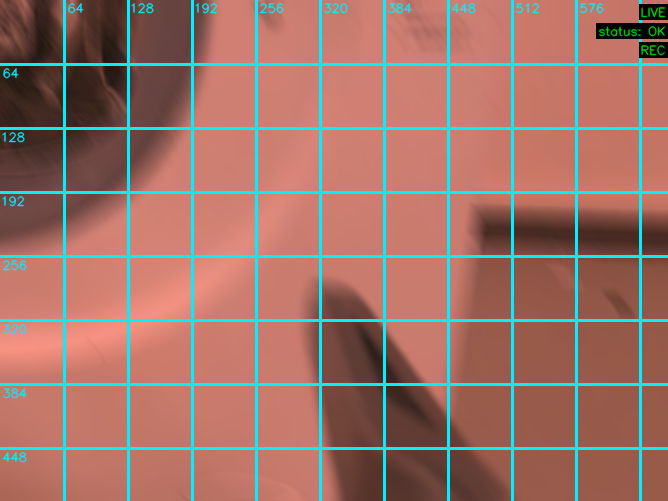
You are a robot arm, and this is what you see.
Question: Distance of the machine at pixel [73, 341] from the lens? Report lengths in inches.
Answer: 19

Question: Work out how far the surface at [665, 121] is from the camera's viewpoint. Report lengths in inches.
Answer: 37

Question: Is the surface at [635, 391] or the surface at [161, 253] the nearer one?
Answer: surface at [161, 253]

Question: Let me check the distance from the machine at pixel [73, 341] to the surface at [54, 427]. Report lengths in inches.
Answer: 3

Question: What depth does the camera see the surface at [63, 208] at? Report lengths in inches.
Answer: 18

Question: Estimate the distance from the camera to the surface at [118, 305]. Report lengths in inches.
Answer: 19

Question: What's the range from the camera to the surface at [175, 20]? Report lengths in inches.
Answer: 15

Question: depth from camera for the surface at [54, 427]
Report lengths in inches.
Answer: 21

